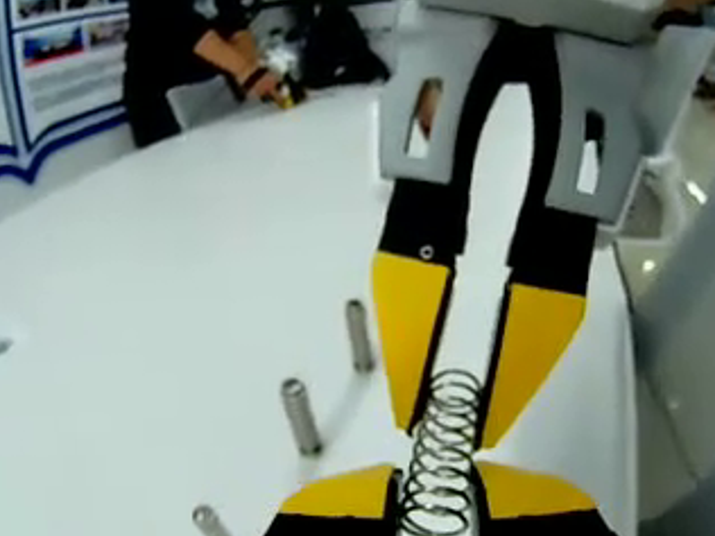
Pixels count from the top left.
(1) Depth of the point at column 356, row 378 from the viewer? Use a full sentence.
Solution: Along the camera's viewing axis, the point at column 356, row 378 is 0.349 m out.
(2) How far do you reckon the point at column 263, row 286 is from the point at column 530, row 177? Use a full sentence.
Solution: Taking depth into account, the point at column 263, row 286 and the point at column 530, row 177 are 0.389 m apart.
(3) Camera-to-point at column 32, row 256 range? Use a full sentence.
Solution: From where the picture was taken, the point at column 32, row 256 is about 0.648 m away.
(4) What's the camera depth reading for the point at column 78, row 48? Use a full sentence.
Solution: The distance from the camera to the point at column 78, row 48 is 1.969 m.
